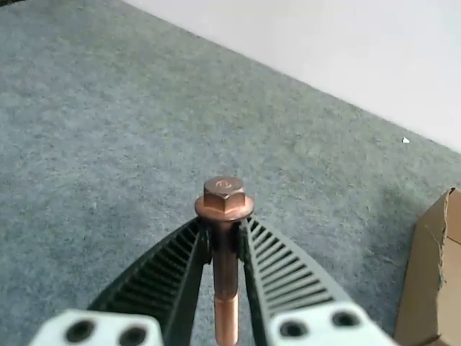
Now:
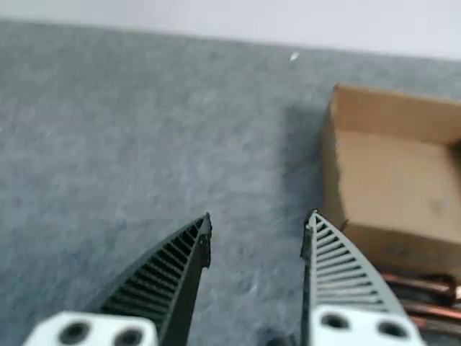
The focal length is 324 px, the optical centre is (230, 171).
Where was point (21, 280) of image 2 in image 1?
[107, 253]
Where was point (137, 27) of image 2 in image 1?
[267, 62]
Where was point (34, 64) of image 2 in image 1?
[171, 65]
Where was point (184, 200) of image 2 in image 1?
hidden
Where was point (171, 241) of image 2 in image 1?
on the gripper
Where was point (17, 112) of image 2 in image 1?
[147, 102]
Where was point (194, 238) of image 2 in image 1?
on the gripper
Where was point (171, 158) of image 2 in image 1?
[263, 195]
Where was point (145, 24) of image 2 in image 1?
[275, 62]
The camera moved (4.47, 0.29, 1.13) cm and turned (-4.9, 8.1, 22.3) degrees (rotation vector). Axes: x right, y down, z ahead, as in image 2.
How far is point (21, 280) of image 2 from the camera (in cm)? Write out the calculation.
Match in image 1: (107, 253)
Lens distortion: small
Corrected for the turn = (107, 253) rotated by (4.9, -8.1, -22.3) degrees = (94, 279)
Shift in x = 94 - 21 = 73 px
Pixels from centre = 94 - 230 = -136 px
Depth = (focal length * move right - pixels from centre * move ahead) / shift = (324 * 4.47 - (-136) * 1.13) / 73 = (1448.28 - (-153.68)) / 73 = 1601.96 / 73 = 21.9 cm
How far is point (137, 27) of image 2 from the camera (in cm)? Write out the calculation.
Match in image 1: (267, 62)
Lens distortion: small
Corrected for the turn = (267, 62) rotated by (4.9, -8.1, -22.3) degrees = (171, 33)
Shift in x = 171 - 137 = 34 px
Pixels from centre = 171 - 230 = -59 px
Depth = (focal length * move right - pixels from centre * move ahead) / shift = (324 * 4.47 - (-59) * 1.13) / 34 = (1448.28 - (-66.67)) / 34 = 1514.95 / 34 = 44.6 cm
